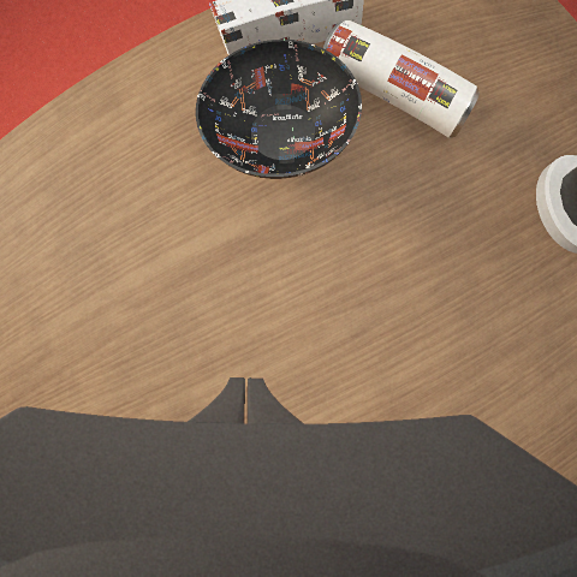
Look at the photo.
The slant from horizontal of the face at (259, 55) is 68°.
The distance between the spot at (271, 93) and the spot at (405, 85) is 12 cm.
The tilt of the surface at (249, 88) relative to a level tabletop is 50°.
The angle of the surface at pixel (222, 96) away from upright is 33°.
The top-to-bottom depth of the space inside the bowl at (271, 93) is 5 cm.
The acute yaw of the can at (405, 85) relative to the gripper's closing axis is 33°.
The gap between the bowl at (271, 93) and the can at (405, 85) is 1 cm.
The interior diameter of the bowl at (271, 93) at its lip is 12 cm.
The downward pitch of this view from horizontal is 83°.
